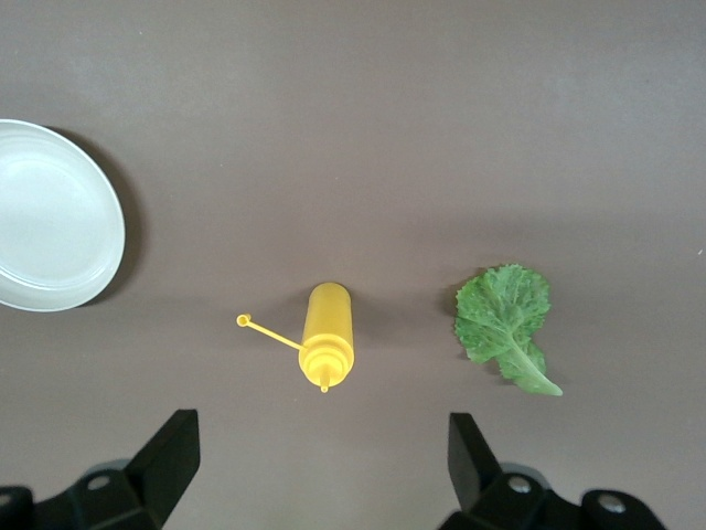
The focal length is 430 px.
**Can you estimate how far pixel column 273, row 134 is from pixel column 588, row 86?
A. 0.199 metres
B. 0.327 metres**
B

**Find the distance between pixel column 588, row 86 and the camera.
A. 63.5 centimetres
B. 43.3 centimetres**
B

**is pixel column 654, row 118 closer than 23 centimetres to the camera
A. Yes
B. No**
B

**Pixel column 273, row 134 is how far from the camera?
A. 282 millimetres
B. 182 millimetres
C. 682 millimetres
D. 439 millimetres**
D

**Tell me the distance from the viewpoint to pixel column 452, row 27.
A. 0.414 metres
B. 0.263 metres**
A

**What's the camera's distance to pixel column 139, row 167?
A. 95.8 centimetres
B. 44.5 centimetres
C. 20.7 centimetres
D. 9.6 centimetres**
B

